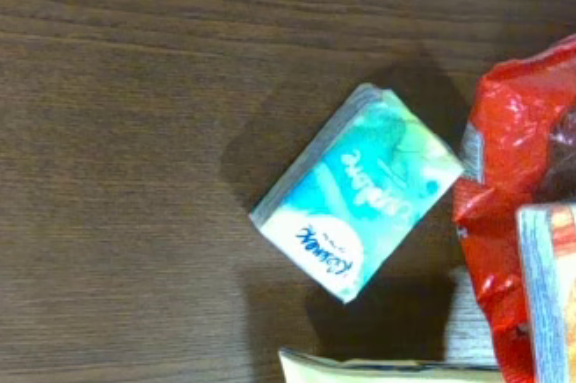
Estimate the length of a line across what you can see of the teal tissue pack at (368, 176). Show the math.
Real span: about 7.4 cm
Opposite edges: (295, 263), (417, 120)
Span in pixels = sqrt((417 - 295)^2 + (263 - 120)^2) = 188 px
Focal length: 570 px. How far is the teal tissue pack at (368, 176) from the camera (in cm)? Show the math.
Distance = focal length * real span / span in pixels = 570 * 7.4 / 188 = 22.4 cm
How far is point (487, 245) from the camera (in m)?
0.22
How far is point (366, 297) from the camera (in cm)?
27.0
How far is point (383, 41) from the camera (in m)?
0.24
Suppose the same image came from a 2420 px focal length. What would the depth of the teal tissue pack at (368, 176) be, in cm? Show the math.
Distance = focal length * real span / span in pixels = 2420 * 7.4 / 188 = 95.3 cm
